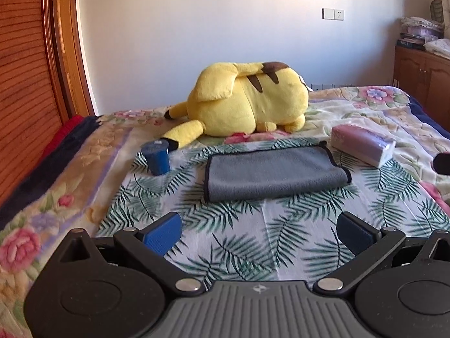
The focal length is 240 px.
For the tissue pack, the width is 0.078 metres.
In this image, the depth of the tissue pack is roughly 0.551 metres.
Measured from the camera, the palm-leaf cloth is 0.389 metres away.
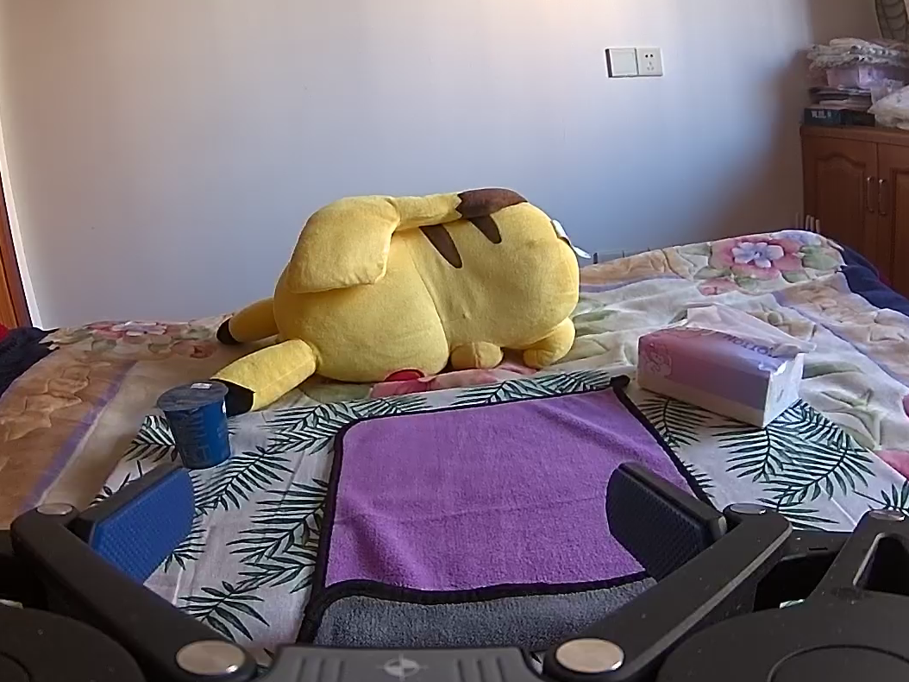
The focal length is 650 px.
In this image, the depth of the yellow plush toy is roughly 0.781 metres.
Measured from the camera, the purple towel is 0.504 metres away.
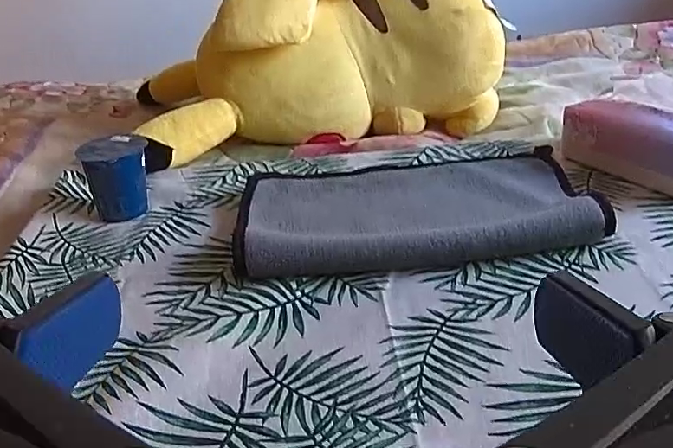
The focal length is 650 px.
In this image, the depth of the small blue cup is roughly 0.560 metres.
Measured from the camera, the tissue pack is 0.552 metres away.
